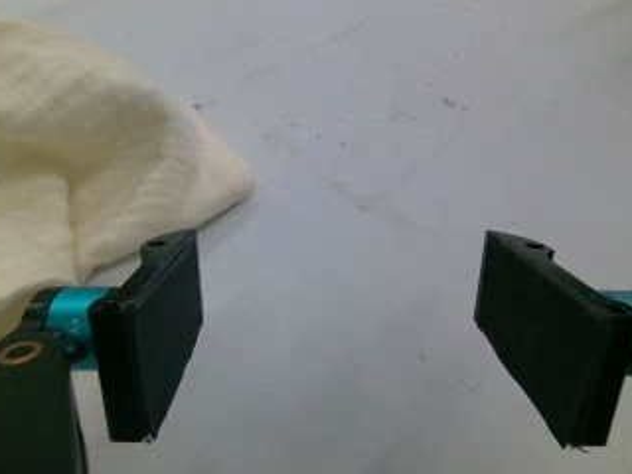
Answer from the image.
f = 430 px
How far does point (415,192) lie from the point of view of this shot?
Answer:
Roughly 207 mm from the viewpoint.
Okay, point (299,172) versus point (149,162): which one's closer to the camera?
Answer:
It looks like point (149,162) is nearer.
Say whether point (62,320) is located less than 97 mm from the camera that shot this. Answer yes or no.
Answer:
Yes
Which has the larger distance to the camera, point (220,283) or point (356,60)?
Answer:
Point (356,60) is the more distant one.
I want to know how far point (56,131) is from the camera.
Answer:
It's 159 mm away.
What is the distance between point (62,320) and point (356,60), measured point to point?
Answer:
Straight line: 256 mm.
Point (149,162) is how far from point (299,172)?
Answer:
About 72 mm, straight-line.
